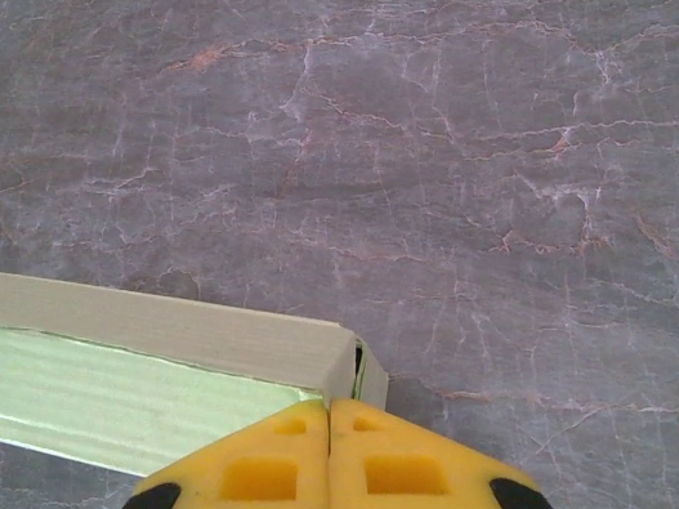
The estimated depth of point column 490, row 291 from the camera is 218 millimetres.
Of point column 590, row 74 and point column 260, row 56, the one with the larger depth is point column 260, row 56.
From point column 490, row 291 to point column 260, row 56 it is 175 millimetres.
